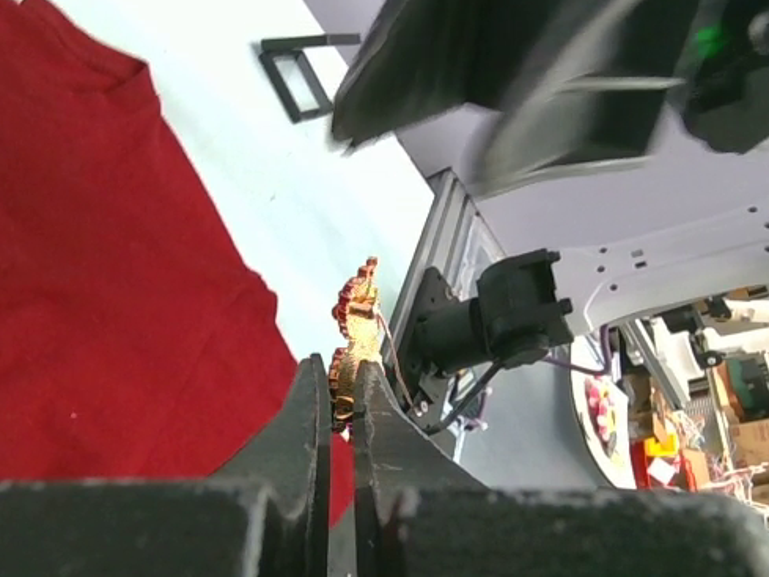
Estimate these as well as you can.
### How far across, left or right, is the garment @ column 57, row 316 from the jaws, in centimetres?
left: 15.0 cm

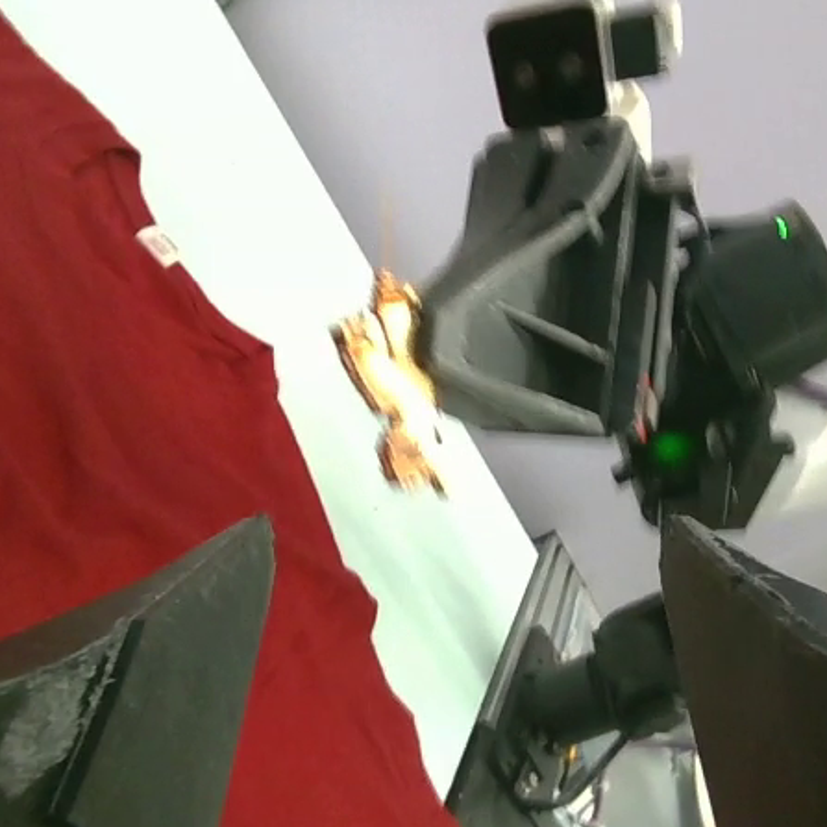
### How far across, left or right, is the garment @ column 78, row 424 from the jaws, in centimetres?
left: 17.5 cm

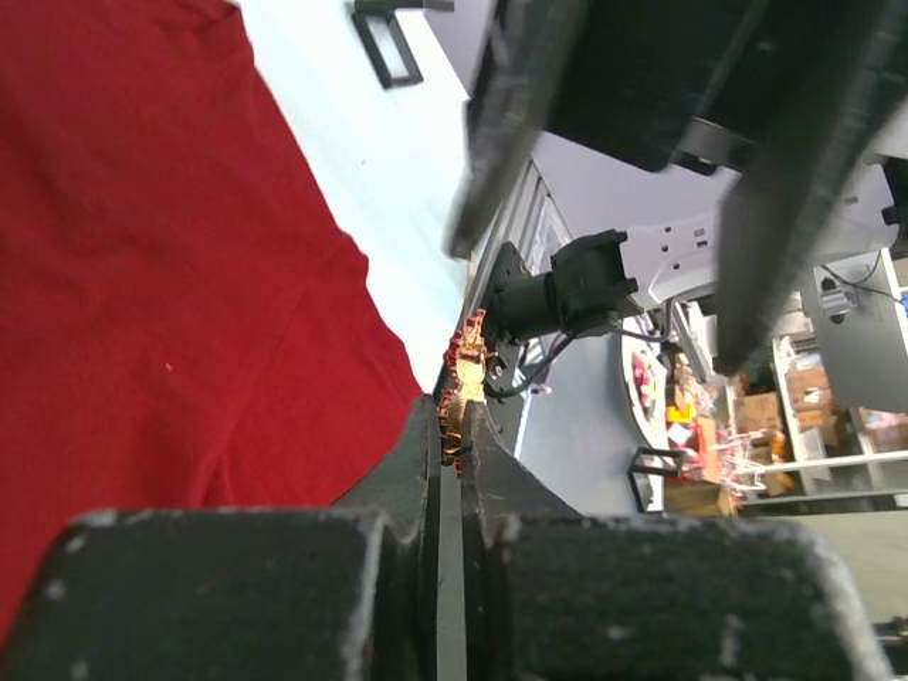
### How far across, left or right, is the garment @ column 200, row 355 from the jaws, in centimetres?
left: 13.4 cm

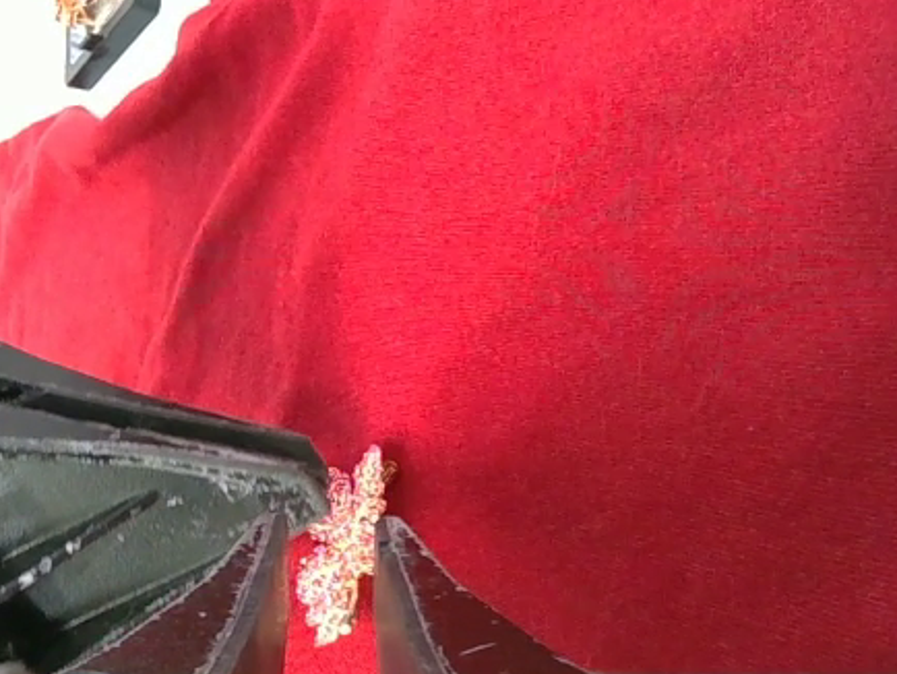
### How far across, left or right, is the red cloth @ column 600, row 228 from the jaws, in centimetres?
right: 4.4 cm

